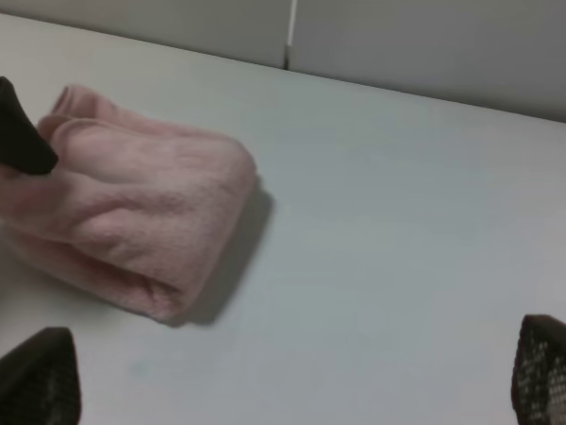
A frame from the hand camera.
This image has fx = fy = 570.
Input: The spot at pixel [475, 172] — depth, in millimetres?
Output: about 600 millimetres
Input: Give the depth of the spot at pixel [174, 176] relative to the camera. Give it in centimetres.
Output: about 46.0 centimetres
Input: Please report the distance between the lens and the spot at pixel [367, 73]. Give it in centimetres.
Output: about 70.7 centimetres
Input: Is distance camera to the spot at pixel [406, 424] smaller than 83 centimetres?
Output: yep
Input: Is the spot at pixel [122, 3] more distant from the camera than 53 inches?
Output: nope
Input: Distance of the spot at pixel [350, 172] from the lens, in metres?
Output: about 0.576 metres
